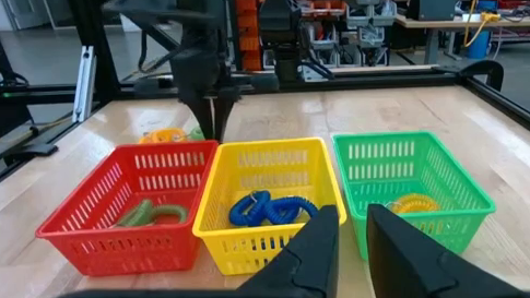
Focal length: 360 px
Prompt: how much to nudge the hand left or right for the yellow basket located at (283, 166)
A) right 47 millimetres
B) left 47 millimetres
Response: B)

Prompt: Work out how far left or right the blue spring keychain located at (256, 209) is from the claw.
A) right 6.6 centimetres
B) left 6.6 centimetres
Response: B)

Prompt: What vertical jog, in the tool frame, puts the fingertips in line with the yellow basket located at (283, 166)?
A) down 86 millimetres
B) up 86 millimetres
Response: A)

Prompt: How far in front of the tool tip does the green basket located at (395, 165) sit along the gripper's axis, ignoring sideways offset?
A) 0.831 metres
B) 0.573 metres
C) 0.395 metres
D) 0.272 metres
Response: D)

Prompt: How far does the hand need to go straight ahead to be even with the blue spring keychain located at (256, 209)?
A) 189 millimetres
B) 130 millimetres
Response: A)

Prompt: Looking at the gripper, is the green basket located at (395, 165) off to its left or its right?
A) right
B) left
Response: A)

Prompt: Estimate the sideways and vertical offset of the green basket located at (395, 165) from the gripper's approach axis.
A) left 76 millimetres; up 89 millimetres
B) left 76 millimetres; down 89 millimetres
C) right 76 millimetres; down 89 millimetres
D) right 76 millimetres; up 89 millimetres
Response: C)

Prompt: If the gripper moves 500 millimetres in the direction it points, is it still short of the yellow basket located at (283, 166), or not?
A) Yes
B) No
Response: B)

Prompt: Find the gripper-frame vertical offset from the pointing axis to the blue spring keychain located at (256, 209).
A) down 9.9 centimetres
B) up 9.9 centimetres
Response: A)

